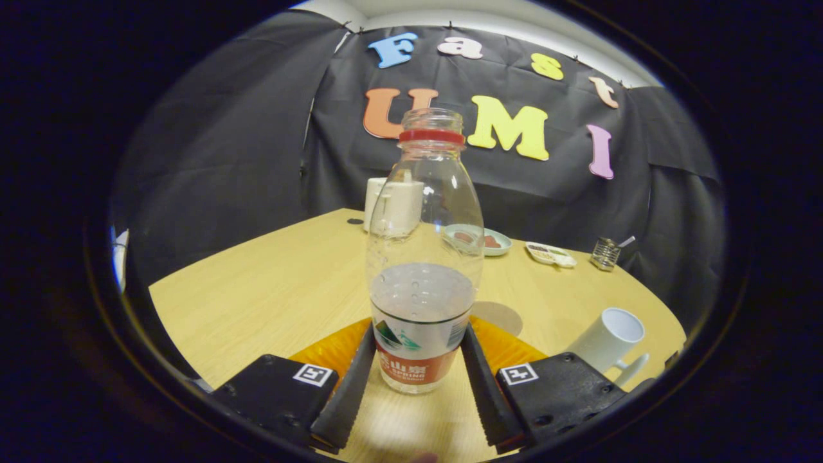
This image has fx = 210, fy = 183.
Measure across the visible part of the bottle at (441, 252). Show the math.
Actual span ~ 5.7 cm
Edge pixels: (367, 244), (483, 258)
Apparent span = sqrt((483 - 367)**2 + (258 - 244)**2) = 117 px
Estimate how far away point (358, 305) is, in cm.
26.5
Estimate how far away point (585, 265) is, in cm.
49.0
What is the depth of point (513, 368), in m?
0.07
